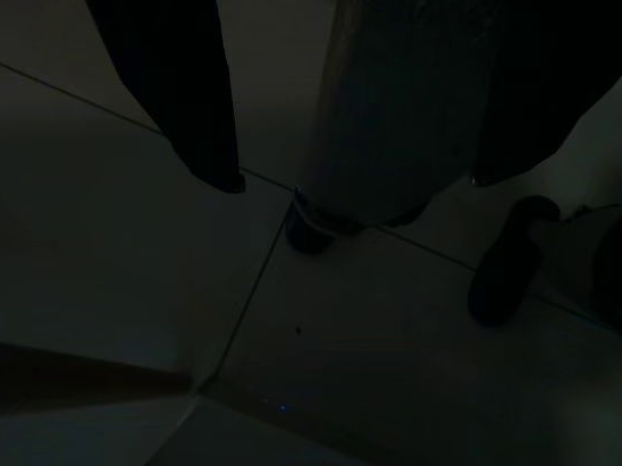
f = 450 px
* **sensor-to-surface at (270, 386) distance:** 0.53 m.
* **depth of the surface at (252, 392):** 0.52 m.
* **depth at the surface at (502, 336):** 0.55 m.
* **the surface at (246, 298) camera depth:** 0.54 m.
